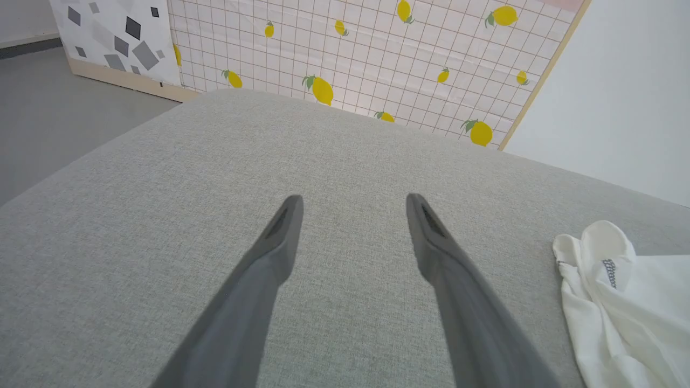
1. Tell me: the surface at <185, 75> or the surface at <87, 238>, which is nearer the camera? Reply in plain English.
Going with the surface at <87, 238>.
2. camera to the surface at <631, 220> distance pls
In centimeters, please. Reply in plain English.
Depth: 35.2 centimetres.
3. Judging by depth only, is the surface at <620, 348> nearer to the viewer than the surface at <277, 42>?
yes
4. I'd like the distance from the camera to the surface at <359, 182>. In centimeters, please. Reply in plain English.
The surface at <359, 182> sits about 30.9 centimetres away.
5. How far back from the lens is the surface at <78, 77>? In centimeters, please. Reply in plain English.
It's roughly 113.0 centimetres from the lens.
